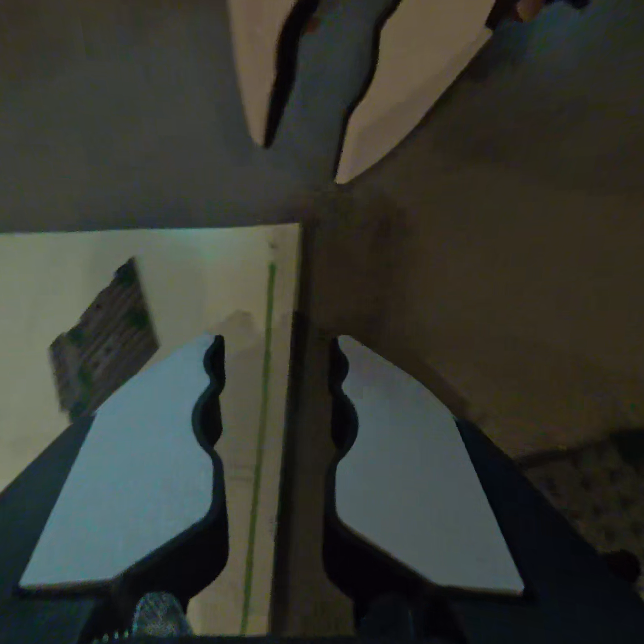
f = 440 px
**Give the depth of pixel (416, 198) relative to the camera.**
That's 18 centimetres.

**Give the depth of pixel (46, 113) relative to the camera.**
That's 22 centimetres.

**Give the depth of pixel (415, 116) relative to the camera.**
That's 14 centimetres.

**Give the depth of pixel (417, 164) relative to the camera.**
That's 18 centimetres.

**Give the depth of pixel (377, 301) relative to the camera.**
That's 17 centimetres.

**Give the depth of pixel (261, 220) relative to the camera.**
That's 18 centimetres.

